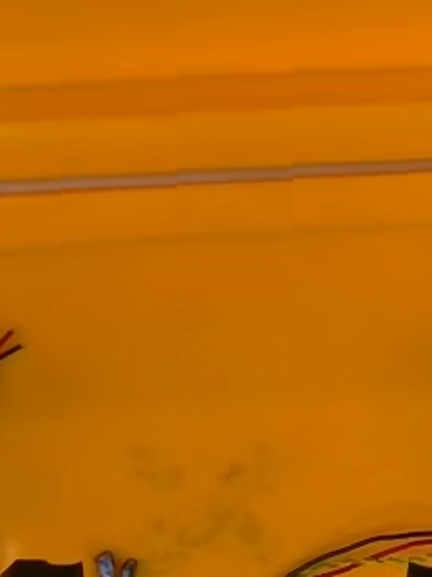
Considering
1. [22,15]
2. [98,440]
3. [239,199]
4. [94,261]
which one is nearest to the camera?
[239,199]

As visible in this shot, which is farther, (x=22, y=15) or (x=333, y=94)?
(x=22, y=15)

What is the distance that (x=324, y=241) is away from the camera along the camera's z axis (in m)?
0.26

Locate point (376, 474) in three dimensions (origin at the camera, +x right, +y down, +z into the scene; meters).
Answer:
(0.064, 0.074, 0.287)

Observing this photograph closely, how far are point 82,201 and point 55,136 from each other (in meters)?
0.02

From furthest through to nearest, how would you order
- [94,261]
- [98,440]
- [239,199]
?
[98,440]
[94,261]
[239,199]

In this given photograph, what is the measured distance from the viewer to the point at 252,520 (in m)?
0.29

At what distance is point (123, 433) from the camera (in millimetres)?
281

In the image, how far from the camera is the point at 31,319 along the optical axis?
0.870ft

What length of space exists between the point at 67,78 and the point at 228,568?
20.4 centimetres

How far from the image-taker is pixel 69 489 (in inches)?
11.40

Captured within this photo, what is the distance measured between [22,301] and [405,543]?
18.2 centimetres

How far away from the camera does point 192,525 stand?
0.968 ft

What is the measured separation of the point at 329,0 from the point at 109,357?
0.15 metres

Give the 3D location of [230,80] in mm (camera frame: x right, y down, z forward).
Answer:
(5, -69, 234)

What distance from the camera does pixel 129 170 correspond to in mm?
182

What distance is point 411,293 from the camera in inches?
10.31

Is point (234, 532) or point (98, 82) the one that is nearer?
point (98, 82)

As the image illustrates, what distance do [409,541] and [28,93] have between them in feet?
0.75

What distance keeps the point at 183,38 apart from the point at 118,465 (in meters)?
0.16

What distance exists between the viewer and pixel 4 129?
0.18 metres

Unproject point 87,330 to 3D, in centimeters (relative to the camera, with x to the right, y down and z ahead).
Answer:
(-4.7, 1.5, 26.6)

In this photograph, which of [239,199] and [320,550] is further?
[320,550]
